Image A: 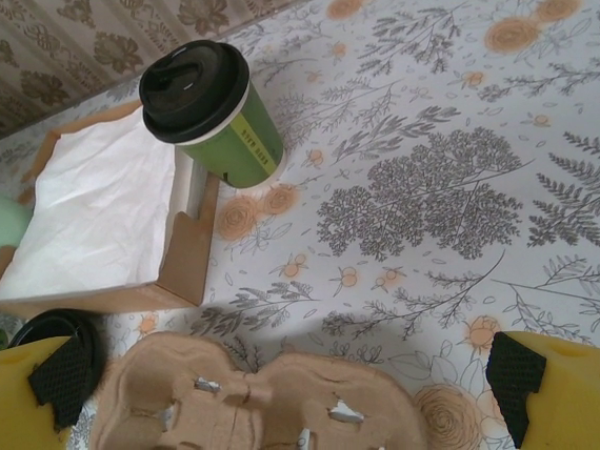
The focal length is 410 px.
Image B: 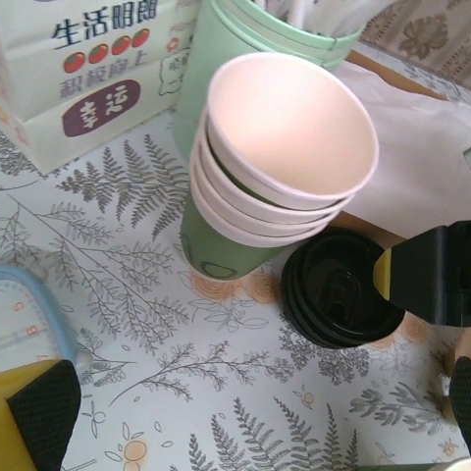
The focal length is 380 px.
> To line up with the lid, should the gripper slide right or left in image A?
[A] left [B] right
A
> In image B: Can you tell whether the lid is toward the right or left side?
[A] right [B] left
A
